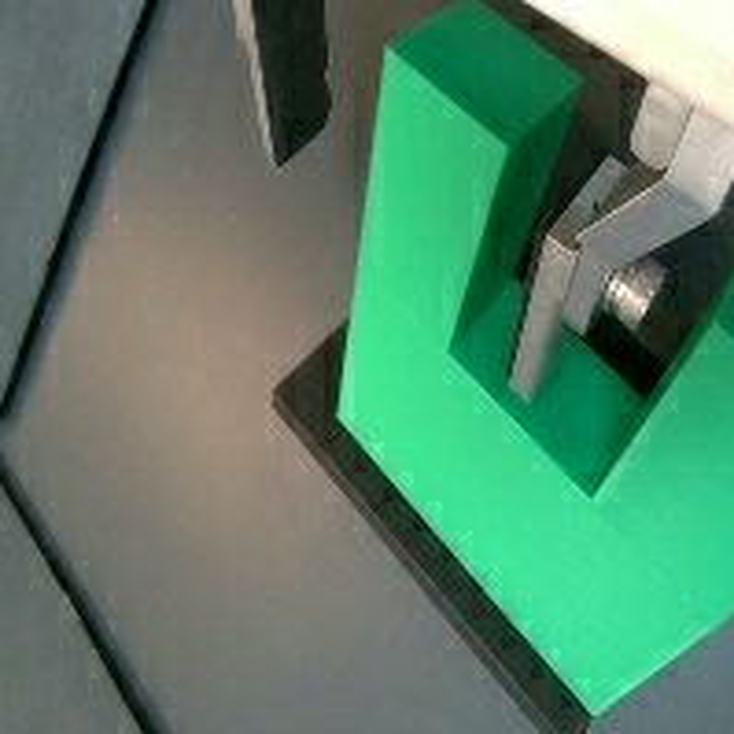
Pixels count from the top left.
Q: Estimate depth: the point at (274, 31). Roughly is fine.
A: about 5in
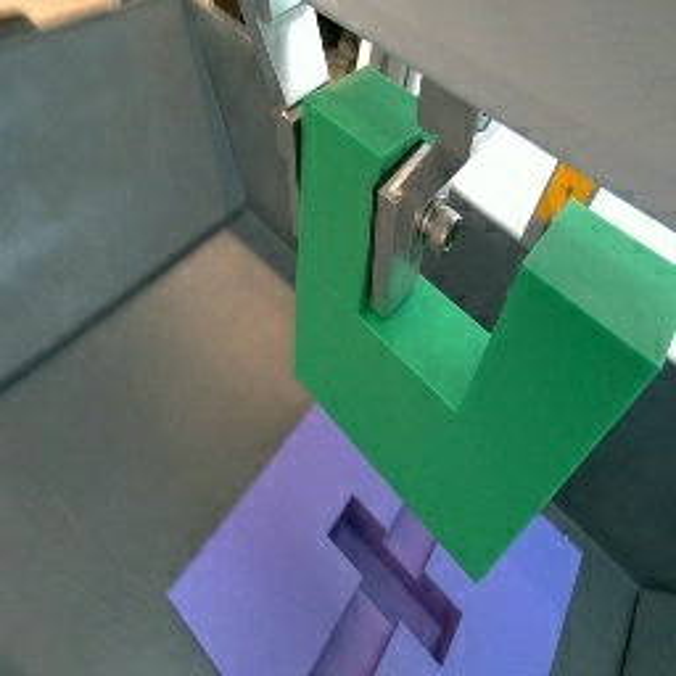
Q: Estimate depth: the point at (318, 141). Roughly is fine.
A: about 5in
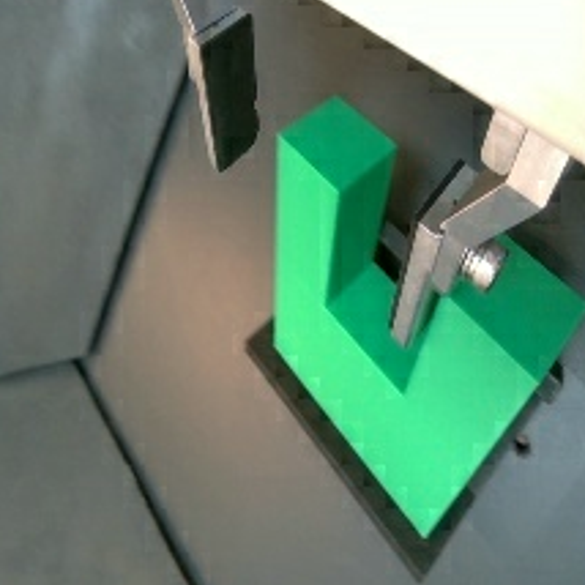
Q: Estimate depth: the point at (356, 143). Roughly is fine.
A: about 6in
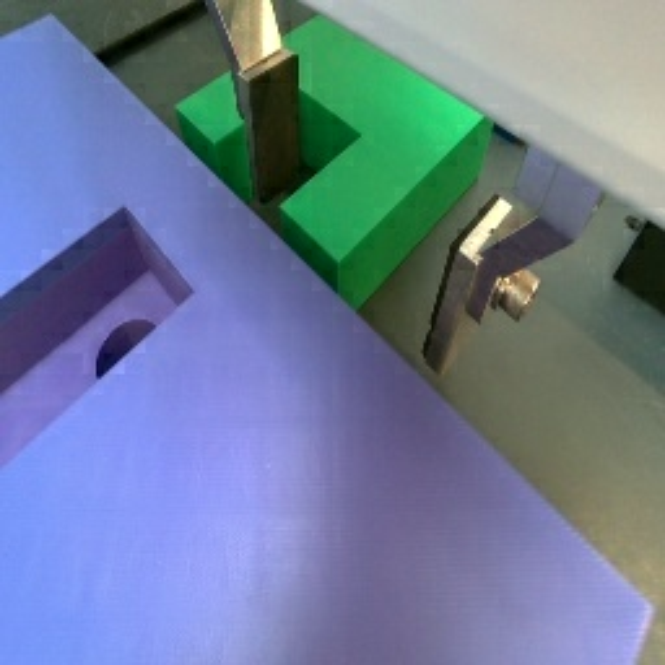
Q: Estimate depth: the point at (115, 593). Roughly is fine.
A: about 3in
